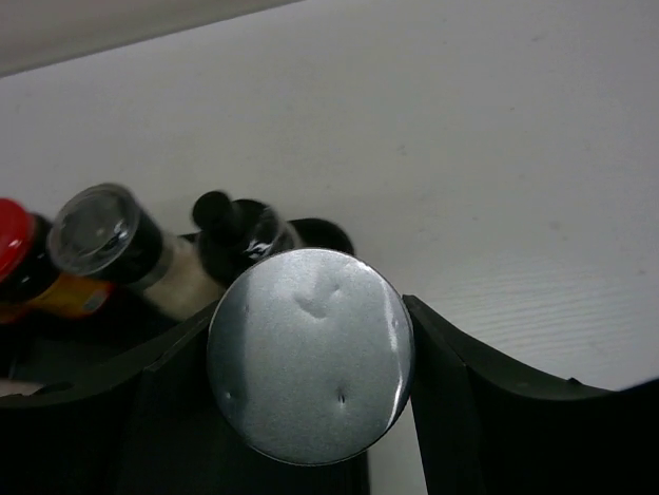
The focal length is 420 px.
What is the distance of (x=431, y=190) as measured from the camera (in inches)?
14.28

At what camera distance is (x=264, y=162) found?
1.353ft

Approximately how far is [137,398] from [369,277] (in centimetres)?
6.3

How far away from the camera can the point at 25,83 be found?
1.787ft

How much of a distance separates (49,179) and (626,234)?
1.865 feet

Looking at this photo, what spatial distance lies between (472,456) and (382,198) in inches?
12.10

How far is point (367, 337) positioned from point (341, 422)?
0.022m

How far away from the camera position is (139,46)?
1.727 feet

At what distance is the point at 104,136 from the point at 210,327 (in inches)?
17.79

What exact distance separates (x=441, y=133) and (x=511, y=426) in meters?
0.361

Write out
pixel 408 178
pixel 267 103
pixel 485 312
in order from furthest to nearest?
pixel 267 103
pixel 408 178
pixel 485 312

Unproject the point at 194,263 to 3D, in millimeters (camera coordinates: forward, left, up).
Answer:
(335, 109, -13)

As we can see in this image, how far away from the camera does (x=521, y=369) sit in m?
0.080

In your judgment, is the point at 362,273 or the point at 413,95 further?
the point at 413,95

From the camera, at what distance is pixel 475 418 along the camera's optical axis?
7.2 cm

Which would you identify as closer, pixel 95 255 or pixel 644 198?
pixel 95 255

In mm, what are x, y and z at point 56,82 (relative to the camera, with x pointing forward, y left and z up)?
(532, 352, 212)

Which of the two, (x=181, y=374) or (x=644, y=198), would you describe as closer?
(x=181, y=374)

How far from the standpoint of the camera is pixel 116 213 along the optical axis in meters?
0.254

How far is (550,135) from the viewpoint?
36.1 centimetres

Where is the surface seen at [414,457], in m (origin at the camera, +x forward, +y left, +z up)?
(0.284, -0.059, -0.145)

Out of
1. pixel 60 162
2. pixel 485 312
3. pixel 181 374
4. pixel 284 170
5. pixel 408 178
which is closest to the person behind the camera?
pixel 181 374

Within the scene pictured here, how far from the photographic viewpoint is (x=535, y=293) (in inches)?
12.25
